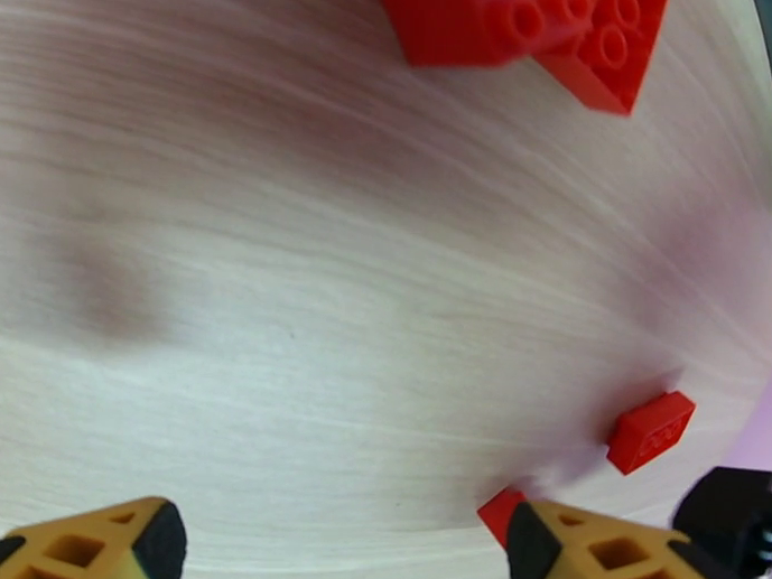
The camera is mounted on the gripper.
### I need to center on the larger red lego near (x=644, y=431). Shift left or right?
right

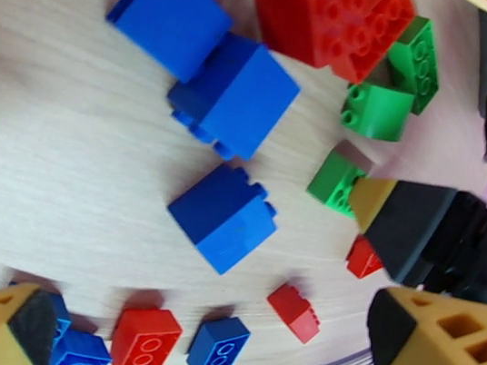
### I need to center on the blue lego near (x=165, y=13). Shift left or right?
left

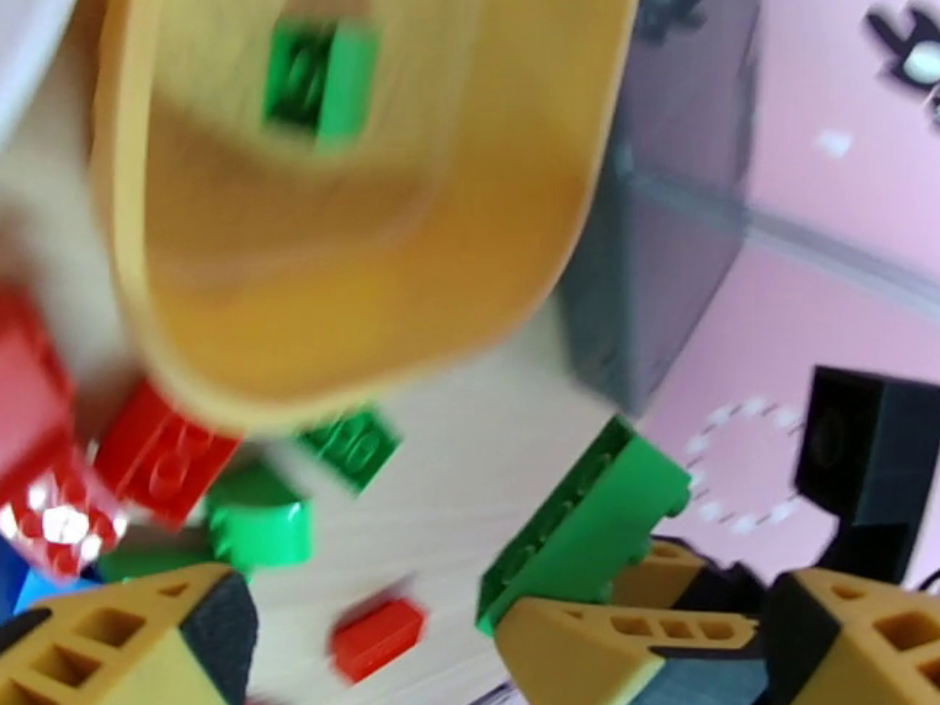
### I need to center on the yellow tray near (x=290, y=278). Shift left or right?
left

